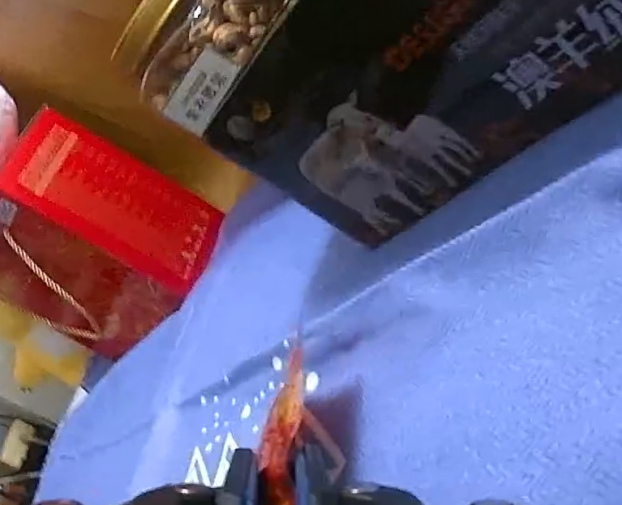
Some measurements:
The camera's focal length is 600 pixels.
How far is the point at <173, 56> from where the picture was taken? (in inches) 14.0
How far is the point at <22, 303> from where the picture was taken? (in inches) 22.6
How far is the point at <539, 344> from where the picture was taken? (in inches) 5.2
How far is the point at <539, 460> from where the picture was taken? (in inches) 4.5
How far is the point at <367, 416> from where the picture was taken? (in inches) 7.0
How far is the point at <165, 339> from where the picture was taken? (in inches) 18.1
